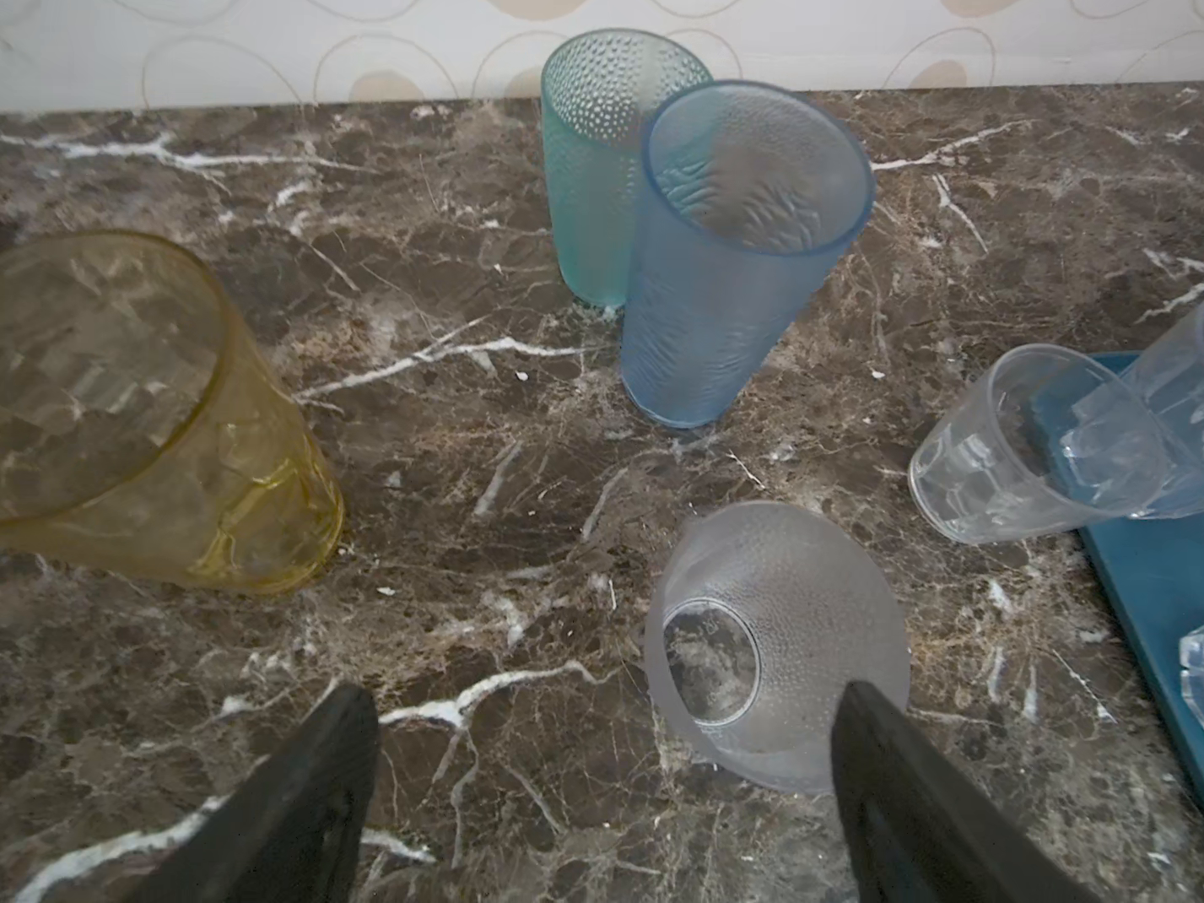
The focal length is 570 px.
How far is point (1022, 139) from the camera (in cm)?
44.5
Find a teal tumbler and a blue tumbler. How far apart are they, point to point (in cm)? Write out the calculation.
Teal tumbler: pixel (616, 71), depth: about 27.2 cm
Blue tumbler: pixel (756, 197), depth: about 23.1 cm
Gap in the image plane: about 8.9 cm
Depth gap = 27.2 - 23.1 = 4.1 cm
Straight-line distance = sqrt(gap in the image plane^2 + depth gap^2) = sqrt(8.9^2 + 4.1^2) = 9.8 cm
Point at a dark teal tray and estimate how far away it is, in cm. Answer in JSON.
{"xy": [1190, 570], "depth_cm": 29.0}
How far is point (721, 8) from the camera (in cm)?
40.9
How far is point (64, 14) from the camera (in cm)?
34.7
